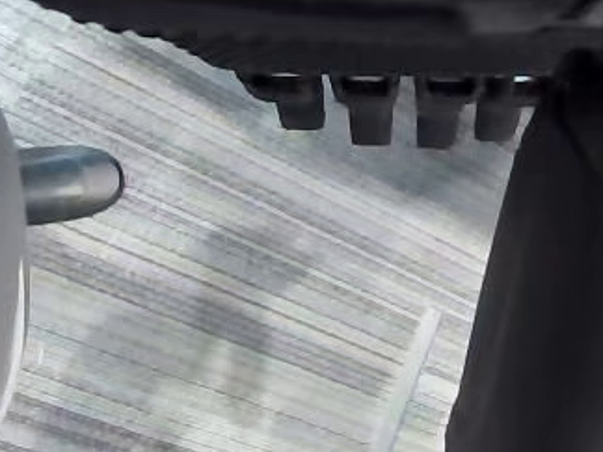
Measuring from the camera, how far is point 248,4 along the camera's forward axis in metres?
0.066

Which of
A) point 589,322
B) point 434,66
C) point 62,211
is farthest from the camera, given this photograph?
point 62,211

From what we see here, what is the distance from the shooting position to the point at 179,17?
0.230ft

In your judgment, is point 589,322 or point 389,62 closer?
point 589,322

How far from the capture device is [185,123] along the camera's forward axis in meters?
0.599

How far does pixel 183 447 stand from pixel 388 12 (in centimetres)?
61.8

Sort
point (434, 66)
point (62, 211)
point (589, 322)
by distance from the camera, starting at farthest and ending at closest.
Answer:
point (62, 211), point (434, 66), point (589, 322)

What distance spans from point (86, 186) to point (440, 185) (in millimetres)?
363

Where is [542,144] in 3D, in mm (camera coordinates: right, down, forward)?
(29, -10, 63)

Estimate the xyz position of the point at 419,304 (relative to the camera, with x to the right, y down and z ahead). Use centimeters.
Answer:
(13.8, 9.2, 64.6)

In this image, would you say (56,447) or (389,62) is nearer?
(389,62)

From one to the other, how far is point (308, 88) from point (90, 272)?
0.525 metres

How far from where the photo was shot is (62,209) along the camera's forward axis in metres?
0.562

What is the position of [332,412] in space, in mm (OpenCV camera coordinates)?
(37, 203, 638)

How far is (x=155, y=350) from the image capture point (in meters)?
0.609

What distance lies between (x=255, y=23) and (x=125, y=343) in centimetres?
57.6

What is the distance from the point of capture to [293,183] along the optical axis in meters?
0.617

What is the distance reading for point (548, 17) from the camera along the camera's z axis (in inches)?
2.23

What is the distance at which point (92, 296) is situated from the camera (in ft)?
1.969

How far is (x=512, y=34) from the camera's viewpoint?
0.061 metres

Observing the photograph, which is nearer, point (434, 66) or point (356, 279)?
point (434, 66)

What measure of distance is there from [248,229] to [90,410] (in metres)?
0.220

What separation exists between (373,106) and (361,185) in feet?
1.656
